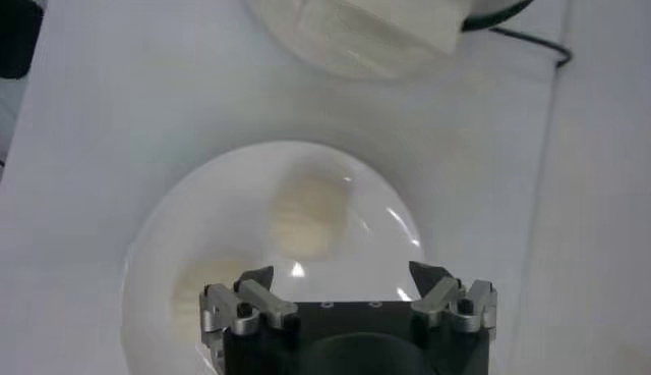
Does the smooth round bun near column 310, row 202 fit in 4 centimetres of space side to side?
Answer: No
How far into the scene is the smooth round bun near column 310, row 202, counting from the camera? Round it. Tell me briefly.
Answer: Roughly 35 centimetres from the viewpoint.
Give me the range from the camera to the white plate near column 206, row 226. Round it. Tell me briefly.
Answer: Approximately 32 centimetres.
